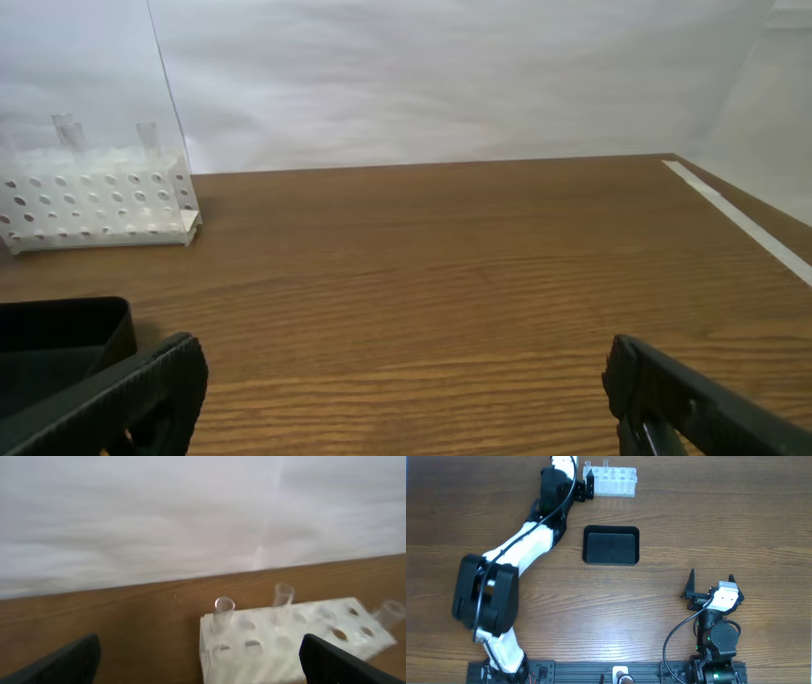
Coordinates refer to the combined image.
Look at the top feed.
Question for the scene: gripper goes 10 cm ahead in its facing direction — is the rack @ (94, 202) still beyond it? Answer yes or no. Yes.
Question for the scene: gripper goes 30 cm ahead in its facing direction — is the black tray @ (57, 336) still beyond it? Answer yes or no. No.
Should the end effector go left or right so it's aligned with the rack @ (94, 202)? Left.
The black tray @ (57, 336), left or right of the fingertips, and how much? 268 mm left.
